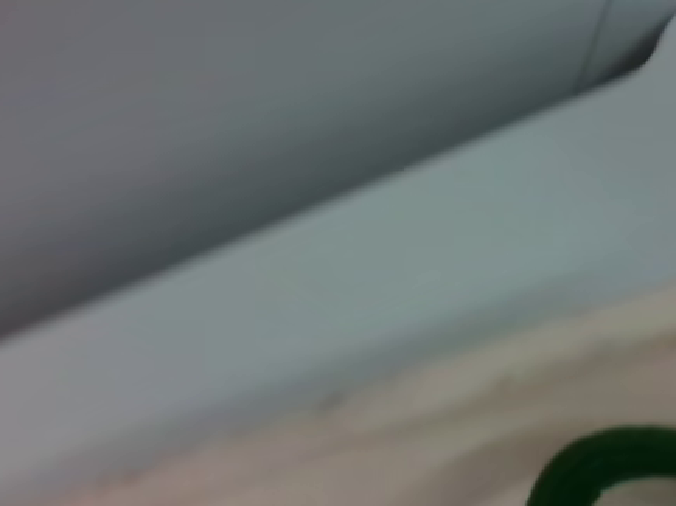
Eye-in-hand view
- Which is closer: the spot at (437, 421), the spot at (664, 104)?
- the spot at (437, 421)
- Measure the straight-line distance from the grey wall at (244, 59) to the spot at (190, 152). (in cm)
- 4.1 centimeters
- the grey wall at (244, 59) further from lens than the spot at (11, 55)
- yes
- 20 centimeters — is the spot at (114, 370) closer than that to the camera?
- no
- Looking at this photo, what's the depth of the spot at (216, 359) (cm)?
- 31.8 centimeters
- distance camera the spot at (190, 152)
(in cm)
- 34.1 centimeters
